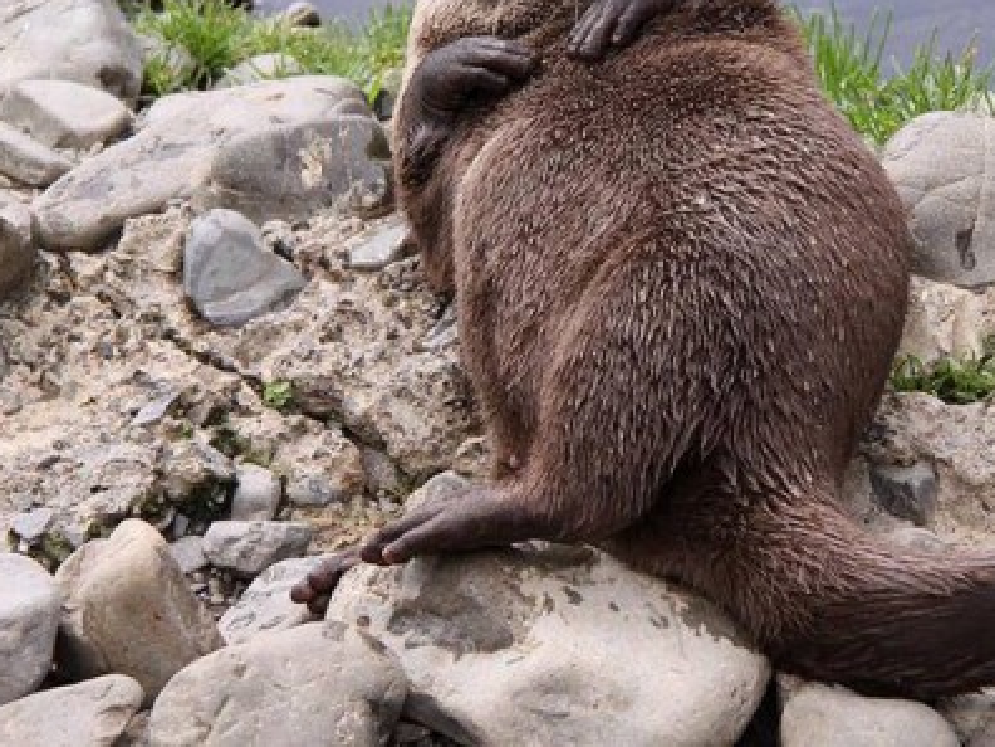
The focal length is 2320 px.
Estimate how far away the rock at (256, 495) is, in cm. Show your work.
Edge pixels: (254, 464), (254, 520)
Real size ≈ 8.7 cm
Apparent size = 520 - 464 = 56 px
Distance = focal length * real size / apparent size = 2320 * 8.7 / 56 = 360.4 cm
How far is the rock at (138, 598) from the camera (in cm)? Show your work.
Edge pixels: (78, 549), (161, 689)
Real size ≈ 21.1 cm
Apparent size = sqrt((161 - 78)^2 + (689 - 549)^2) = 163 px
Distance = focal length * real size / apparent size = 2320 * 21.1 / 163 = 300.3 cm
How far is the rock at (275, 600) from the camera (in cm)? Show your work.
Edge pixels: (225, 643), (320, 556)
Real size ≈ 18.1 cm
Apparent size = sqrt((320 - 225)^2 + (643 - 556)^2) = 129 px
Distance = focal length * real size / apparent size = 2320 * 18.1 / 129 = 325.5 cm
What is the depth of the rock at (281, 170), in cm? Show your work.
Edge pixels: (198, 189), (391, 176)
Real size ≈ 34.8 cm
Apparent size = sqrt((391 - 198)^2 + (189 - 176)^2) = 193 px
Distance = focal length * real size / apparent size = 2320 * 34.8 / 193 = 418.3 cm
